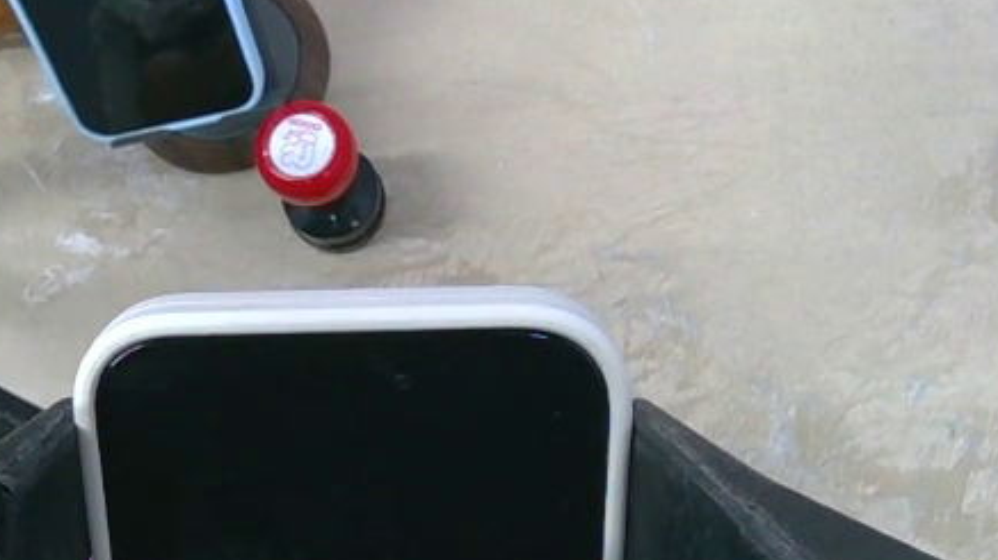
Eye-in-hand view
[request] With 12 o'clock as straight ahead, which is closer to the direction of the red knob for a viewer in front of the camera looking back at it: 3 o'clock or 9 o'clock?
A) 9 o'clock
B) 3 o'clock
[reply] B
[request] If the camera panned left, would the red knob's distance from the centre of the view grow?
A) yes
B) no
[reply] B
